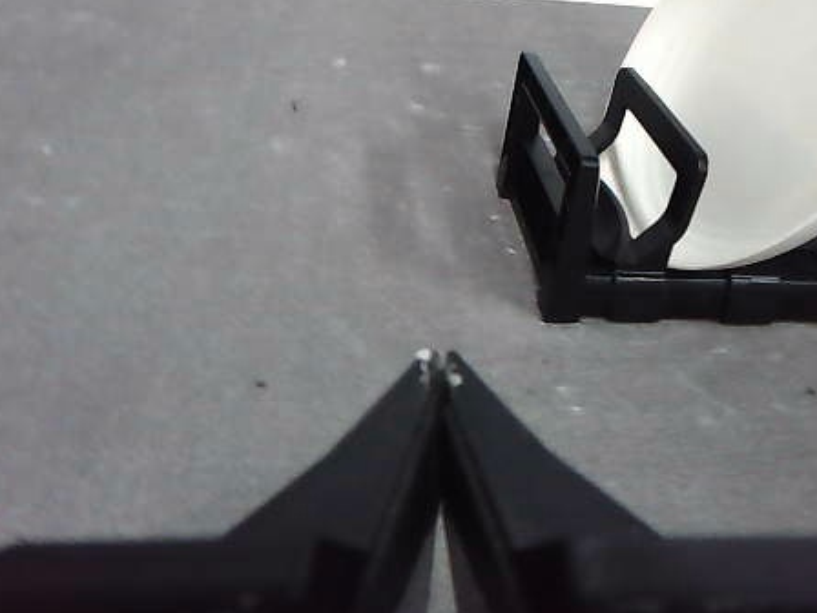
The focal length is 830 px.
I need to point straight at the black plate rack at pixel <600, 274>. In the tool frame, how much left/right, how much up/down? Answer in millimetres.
right 70 mm; down 78 mm
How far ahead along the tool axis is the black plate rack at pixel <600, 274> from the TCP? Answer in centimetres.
around 20.9 cm
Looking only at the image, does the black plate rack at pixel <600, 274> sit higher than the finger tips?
yes
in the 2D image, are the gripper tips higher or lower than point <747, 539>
higher
